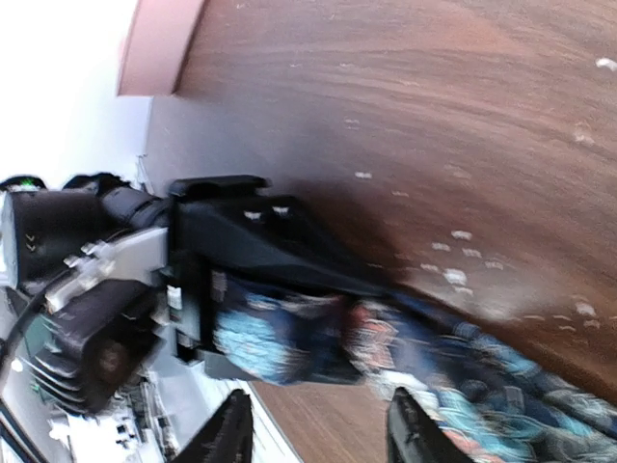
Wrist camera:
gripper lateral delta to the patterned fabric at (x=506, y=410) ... Right 60 millimeters.
